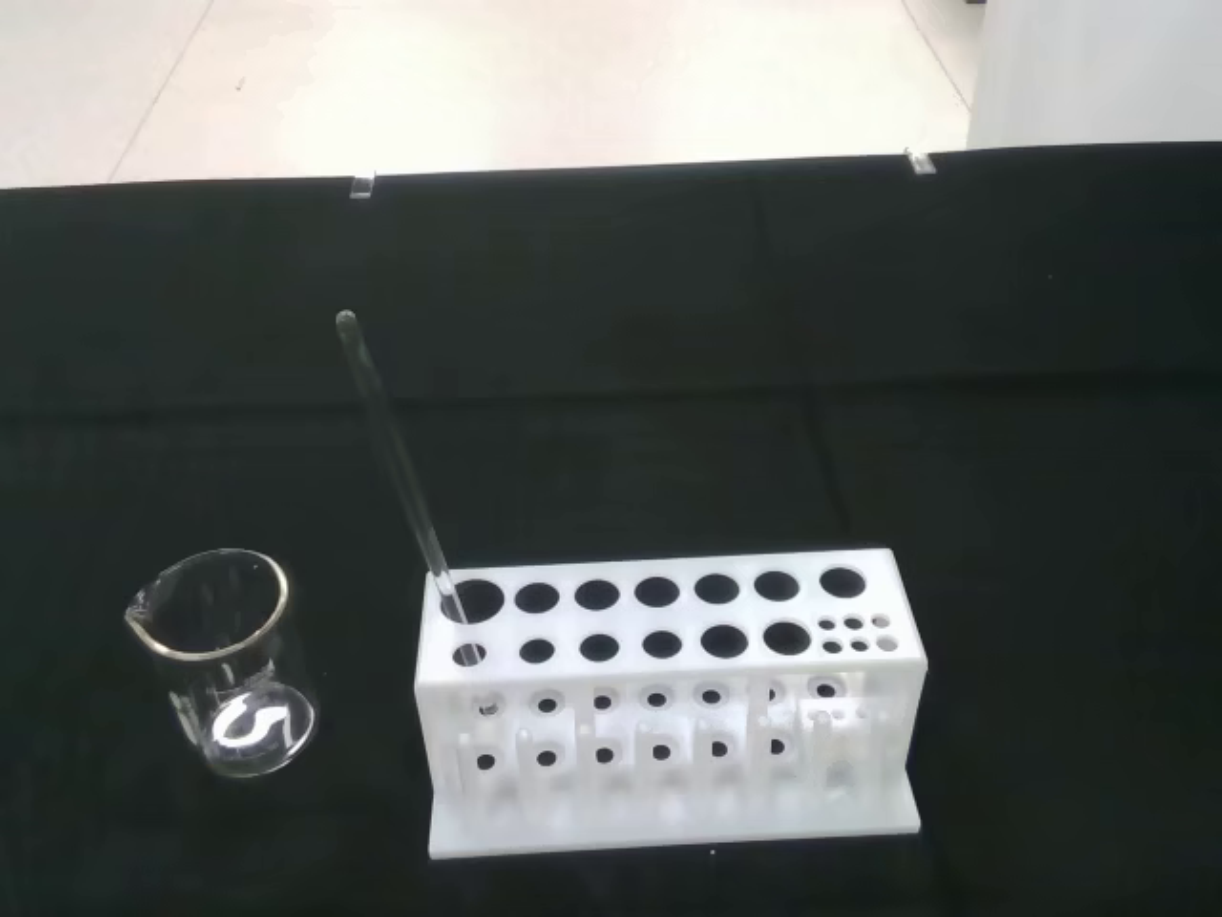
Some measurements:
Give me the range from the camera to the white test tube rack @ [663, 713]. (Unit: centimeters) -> 54.3 centimeters
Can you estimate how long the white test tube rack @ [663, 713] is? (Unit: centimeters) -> 22.8 centimeters
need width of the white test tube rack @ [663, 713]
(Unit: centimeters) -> 13.2 centimeters
